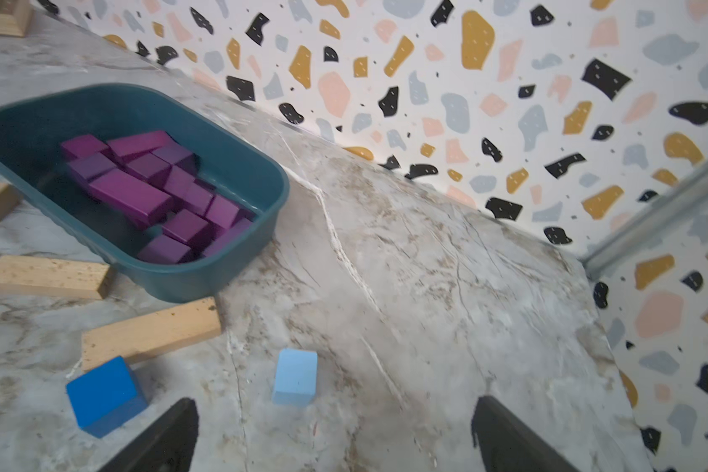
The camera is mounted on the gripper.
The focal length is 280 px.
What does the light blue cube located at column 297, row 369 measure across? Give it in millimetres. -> Approximately 29 millimetres
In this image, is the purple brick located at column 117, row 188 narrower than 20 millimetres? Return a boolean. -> False
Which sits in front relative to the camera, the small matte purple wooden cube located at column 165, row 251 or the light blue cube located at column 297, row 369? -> The light blue cube
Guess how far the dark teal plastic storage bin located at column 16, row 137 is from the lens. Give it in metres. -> Approximately 0.26 metres
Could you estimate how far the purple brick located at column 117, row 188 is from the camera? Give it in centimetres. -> Approximately 25 centimetres
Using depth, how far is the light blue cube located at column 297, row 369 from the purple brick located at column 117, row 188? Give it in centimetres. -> Approximately 22 centimetres
